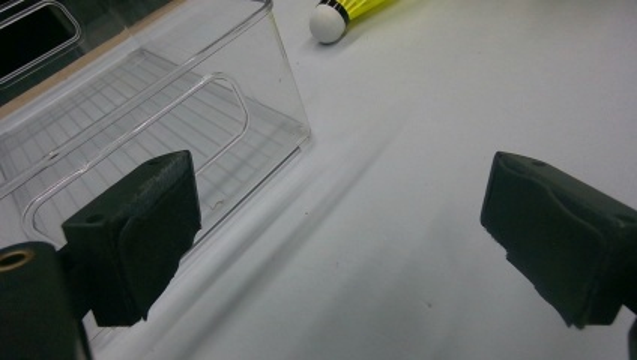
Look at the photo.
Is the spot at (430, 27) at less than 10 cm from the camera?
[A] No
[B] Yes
A
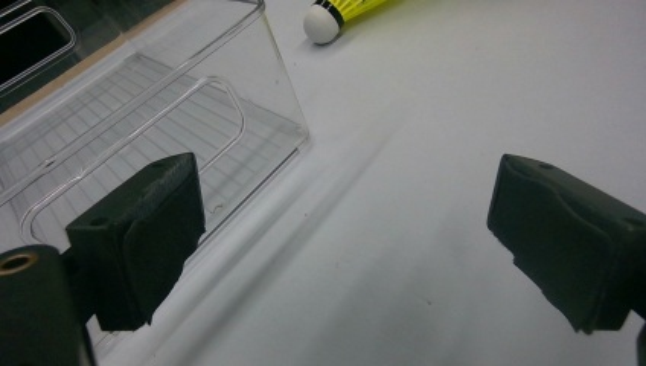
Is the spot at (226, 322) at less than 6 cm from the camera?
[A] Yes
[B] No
B
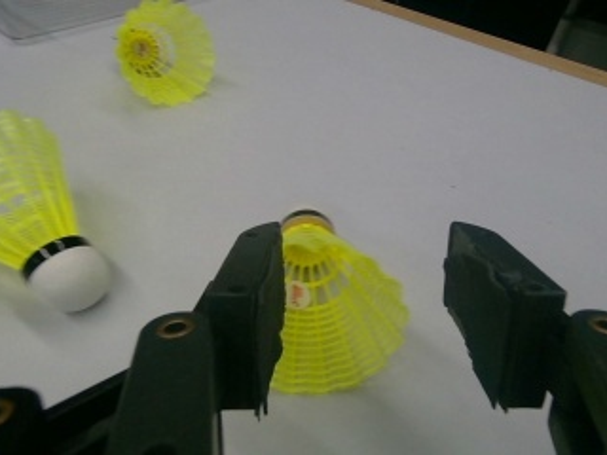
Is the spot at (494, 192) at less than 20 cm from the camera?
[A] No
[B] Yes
A
